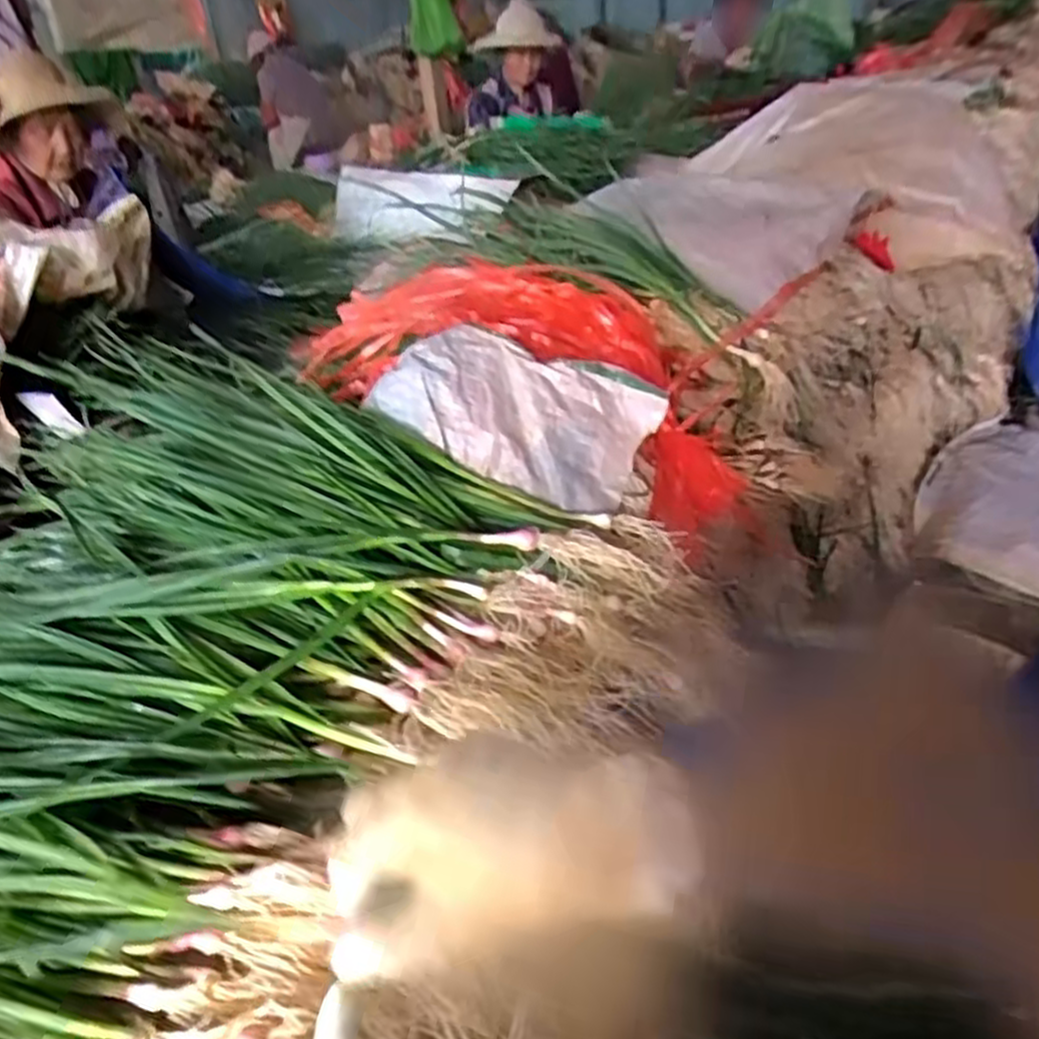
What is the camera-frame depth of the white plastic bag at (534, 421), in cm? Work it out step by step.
Edge pixels: (376, 381), (630, 488)
Actual span across the view ≈ 23.8 cm
Span in pixels = √((630 - 376)² + (488 - 381)²) = 276 px
Focal length ≈ 790 px
Depth = focal length × actual span / span in pixels = 790 × 23.8 / 276 = 68.1 cm
